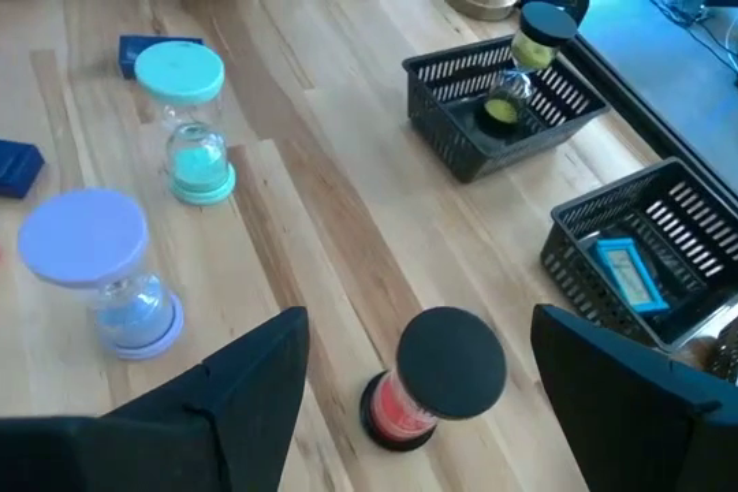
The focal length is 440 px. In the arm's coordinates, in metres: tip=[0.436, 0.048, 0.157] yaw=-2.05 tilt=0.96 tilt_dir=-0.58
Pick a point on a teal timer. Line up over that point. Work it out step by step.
Teal timer: at (186, 122)
Going straight down, the gripper lands at: (364, 442)
Error right in the picture ≈ -0.118 m
Error up in the picture ≈ 0.157 m
Picture right, in the arm's axes = (cos(yaw), sin(yaw)) = (cos(-2.05), sin(-2.05)) = (-0.461, -0.887)
Picture up, in the arm's axes = (-sin(yaw), cos(yaw)) = (0.887, -0.461)
Move = error right × picture right + error up × picture up = -0.118 × (-0.461, -0.887) + 0.157 × (0.887, -0.461) = (0.194, 0.032) m
Goal = tip + move = (0.436, 0.048) + (0.194, 0.032) = (0.630, 0.080) m
Length of the move = √(0.194² + 0.032²) = 0.197 m
Lined up already (within 0.02 m)? 0.197 ≥ 0.02, so no
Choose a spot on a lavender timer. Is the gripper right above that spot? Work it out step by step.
Lavender timer: at (93, 271)
Going straight down, the gripper lands at: (364, 442)
Error right in the picture ≈ -0.116 m
Error up in the picture ≈ 0.039 m
Picture right, in the arm's axes = (cos(yaw), sin(yaw)) = (cos(-2.05), sin(-2.05)) = (-0.461, -0.887)
Picture up, in the arm's axes = (-sin(yaw), cos(yaw)) = (0.887, -0.461)
Move = error right × picture right + error up × picture up = -0.116 × (-0.461, -0.887) + 0.039 × (0.887, -0.461) = (0.088, 0.085) m
Goal = tip + move = (0.436, 0.048) + (0.088, 0.085) = (0.524, 0.133) m
Length of the move = √(0.088² + 0.085²) = 0.122 m
Lined up (within 0.02 m)? 0.122 ≥ 0.02, so no
